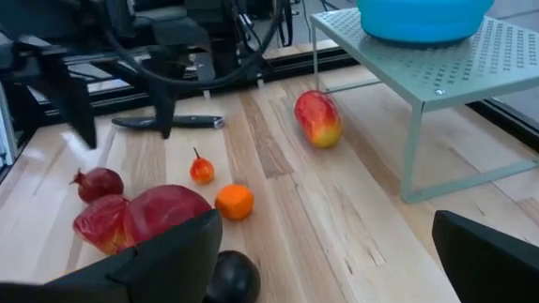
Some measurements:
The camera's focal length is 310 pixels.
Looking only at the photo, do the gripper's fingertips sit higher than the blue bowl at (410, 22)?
no
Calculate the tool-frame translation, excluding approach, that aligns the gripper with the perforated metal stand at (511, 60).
20.8 centimetres right, 5.3 centimetres up
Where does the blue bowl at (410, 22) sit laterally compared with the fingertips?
10.5 centimetres right
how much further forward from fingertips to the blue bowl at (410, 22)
26.0 centimetres
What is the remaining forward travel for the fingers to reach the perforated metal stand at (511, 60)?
24.1 centimetres
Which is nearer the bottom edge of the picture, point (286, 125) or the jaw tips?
the jaw tips
